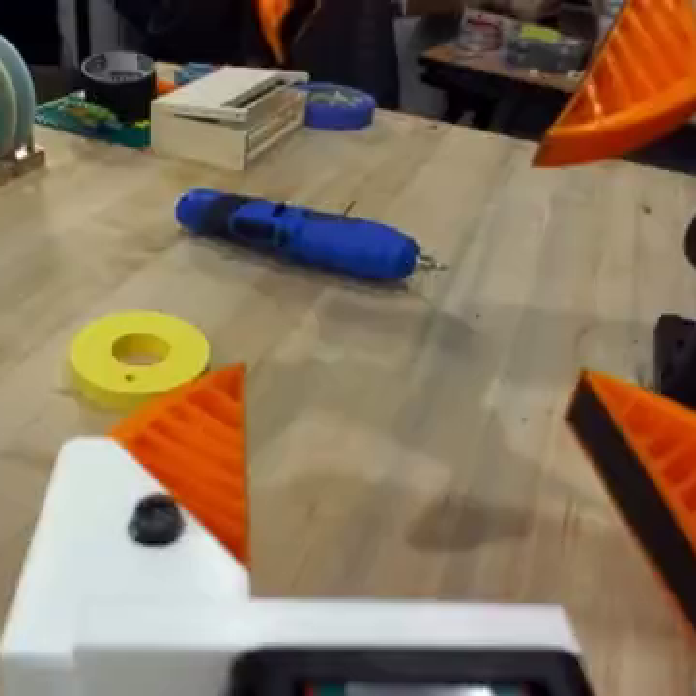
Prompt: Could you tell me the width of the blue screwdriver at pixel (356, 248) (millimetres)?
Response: 43 millimetres

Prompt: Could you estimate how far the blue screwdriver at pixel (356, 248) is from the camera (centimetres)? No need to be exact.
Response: 55 centimetres

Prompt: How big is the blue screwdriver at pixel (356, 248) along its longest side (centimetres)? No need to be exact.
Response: 23 centimetres

